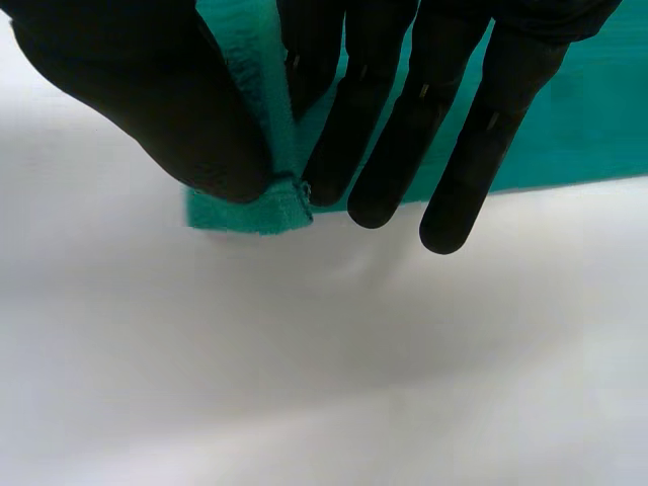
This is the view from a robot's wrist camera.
Which sits in front relative to the camera, the spot at pixel (35, 195) or the spot at pixel (370, 62)?
Answer: The spot at pixel (370, 62), I think.
If I'm looking through this camera, how far away is the spot at pixel (304, 382), in cm?
Answer: That's 20.8 cm.
Give an estimate of the distance between the spot at pixel (35, 195) and the spot at pixel (419, 352). Measure in cm.
Answer: approx 21.7 cm
Give me the range from the camera to the spot at pixel (392, 432). Measure in cm.
Answer: 20.9 cm, roughly.
